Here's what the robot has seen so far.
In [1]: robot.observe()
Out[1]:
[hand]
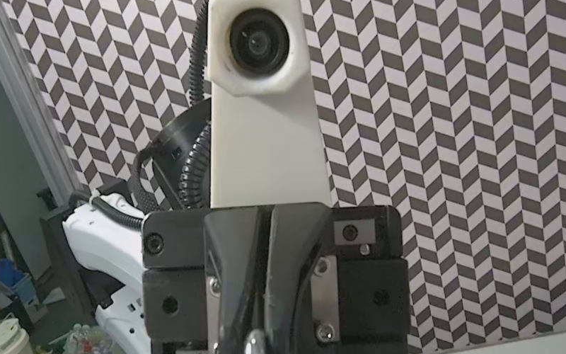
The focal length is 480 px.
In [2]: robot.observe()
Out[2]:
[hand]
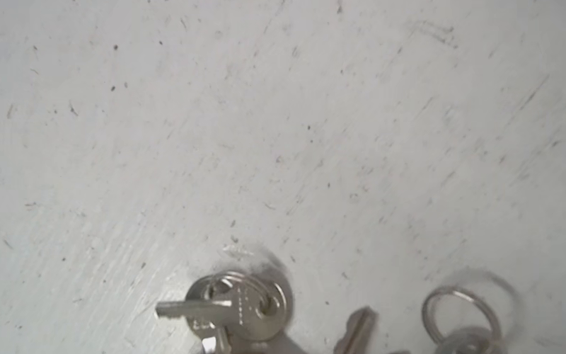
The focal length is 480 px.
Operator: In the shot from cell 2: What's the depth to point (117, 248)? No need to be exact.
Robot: Around 0.13 m.
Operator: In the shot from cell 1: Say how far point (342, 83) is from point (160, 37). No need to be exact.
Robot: I get 0.26 m.
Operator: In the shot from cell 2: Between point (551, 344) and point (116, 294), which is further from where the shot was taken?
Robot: Point (116, 294) is more distant.
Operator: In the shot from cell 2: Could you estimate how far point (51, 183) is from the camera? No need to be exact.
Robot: Roughly 0.15 m from the viewpoint.
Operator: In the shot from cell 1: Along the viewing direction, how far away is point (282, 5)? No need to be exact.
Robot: Point (282, 5) sits about 0.16 m away.
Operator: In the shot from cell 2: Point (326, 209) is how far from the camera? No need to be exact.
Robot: 0.11 m or so.
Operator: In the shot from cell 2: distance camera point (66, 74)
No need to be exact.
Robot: 0.15 m, roughly.
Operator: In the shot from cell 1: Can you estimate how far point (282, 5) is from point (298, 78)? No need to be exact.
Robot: The distance is about 0.02 m.
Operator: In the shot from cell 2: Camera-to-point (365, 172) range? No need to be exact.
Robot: Roughly 0.11 m from the viewpoint.
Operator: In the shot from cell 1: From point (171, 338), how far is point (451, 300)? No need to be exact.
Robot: 0.66 m or so.
